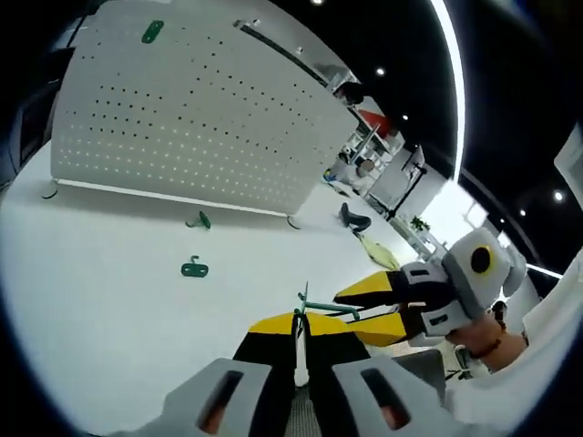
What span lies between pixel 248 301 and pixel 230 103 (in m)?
0.354

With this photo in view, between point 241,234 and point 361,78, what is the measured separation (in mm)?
4079

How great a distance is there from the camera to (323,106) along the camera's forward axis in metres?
0.396

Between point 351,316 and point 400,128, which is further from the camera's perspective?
point 400,128

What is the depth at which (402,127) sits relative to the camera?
4127 mm

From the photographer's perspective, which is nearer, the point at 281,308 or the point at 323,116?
the point at 281,308

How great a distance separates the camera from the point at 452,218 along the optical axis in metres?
4.184

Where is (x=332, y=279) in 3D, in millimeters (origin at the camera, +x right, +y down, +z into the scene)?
(92, 145, 477)

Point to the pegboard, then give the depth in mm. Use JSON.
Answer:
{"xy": [182, 118], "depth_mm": 265}

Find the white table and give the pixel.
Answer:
(109, 300)

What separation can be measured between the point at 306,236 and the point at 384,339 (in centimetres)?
48.3

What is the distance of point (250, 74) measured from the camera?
0.884ft

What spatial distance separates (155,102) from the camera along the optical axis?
212 millimetres

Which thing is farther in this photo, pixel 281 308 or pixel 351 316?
pixel 351 316

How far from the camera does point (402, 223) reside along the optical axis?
2.874 metres

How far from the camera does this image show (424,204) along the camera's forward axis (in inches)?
189.22

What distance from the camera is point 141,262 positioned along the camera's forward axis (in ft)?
0.707

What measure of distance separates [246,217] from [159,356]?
1.266 feet

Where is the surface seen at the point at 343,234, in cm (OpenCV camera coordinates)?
(19.9, 4.8, 79.2)

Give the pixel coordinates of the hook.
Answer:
(333, 308)
